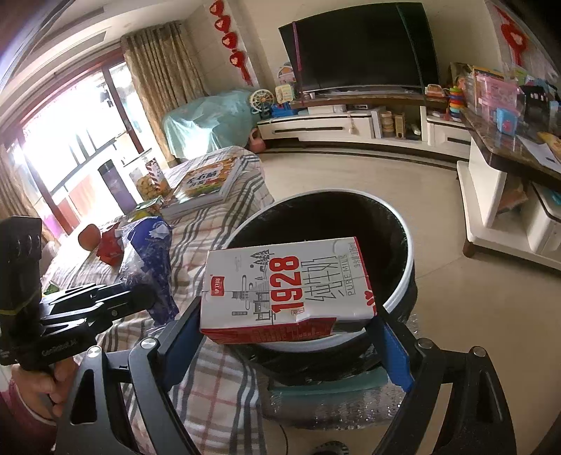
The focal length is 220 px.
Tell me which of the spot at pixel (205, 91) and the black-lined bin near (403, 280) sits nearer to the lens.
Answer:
black-lined bin near (403, 280)
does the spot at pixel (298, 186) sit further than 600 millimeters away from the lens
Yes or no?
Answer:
Yes
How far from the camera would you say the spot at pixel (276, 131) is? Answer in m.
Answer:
1.849
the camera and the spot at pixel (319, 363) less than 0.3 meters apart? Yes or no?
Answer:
Yes
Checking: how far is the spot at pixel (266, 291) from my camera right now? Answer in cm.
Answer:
9.9
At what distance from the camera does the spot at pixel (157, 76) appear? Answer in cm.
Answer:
167.3
